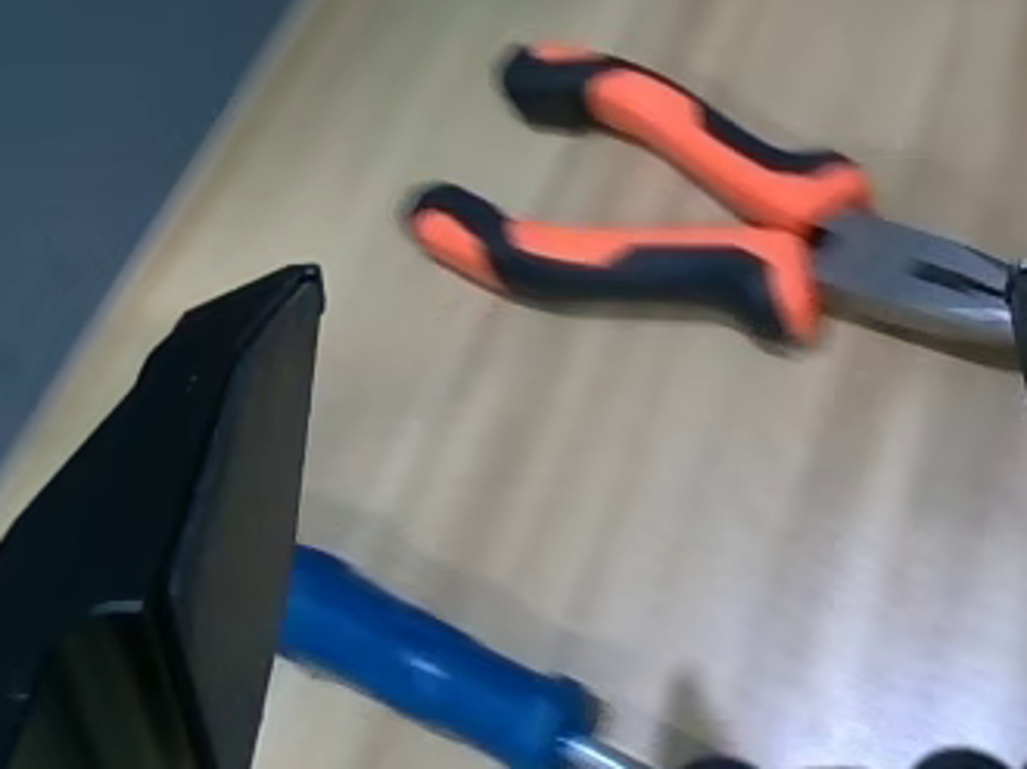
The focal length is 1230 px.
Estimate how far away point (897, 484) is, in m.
0.241
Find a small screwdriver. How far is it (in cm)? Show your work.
Pixel: (418, 652)
Opposite edges: (443, 733), (487, 647)
Size in pixels = √((487 − 443)² + (733 − 647)²) = 97 px
Real size ≈ 1.7 cm
Depth = focal length × real size / size in pixels = 1230 × 1.7 / 97 = 21.6 cm
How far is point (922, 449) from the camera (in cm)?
24.3
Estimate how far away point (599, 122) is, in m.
0.307
